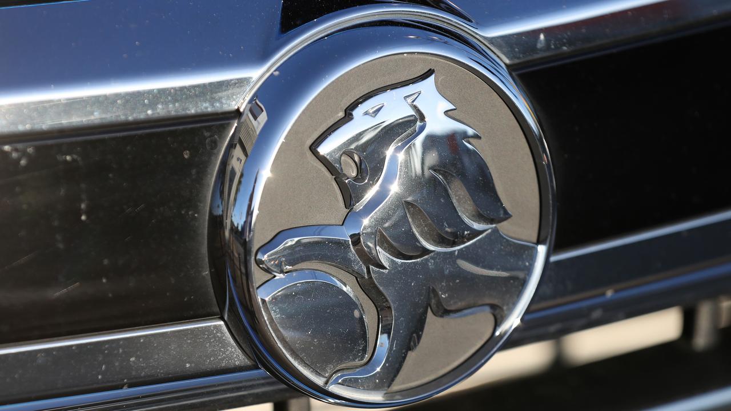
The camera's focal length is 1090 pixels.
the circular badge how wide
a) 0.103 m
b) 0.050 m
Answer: a
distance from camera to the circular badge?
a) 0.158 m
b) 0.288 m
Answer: b
